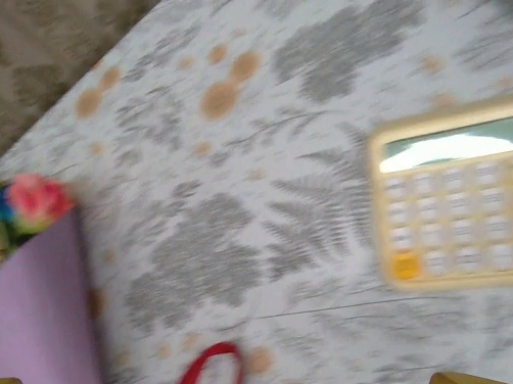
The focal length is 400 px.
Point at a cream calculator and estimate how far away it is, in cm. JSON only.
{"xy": [465, 203], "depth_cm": 26.2}
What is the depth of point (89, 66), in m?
0.50
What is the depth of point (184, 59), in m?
0.43
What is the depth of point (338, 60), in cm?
35.1
